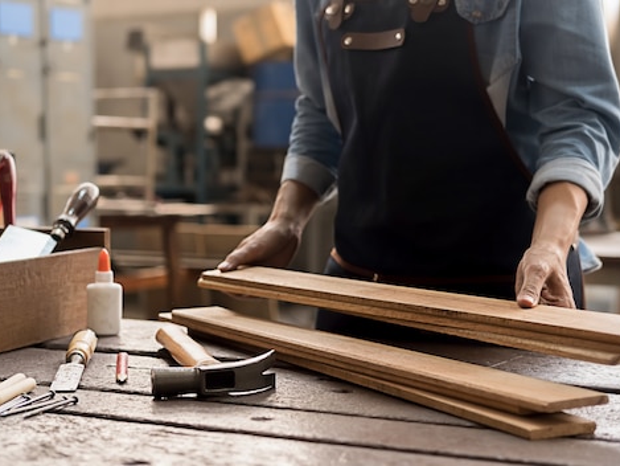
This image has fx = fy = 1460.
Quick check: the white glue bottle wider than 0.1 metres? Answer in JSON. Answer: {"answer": false}
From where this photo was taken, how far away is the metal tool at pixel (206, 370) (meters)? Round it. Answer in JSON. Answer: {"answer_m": 1.7}
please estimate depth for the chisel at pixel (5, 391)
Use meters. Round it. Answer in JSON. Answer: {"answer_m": 1.7}
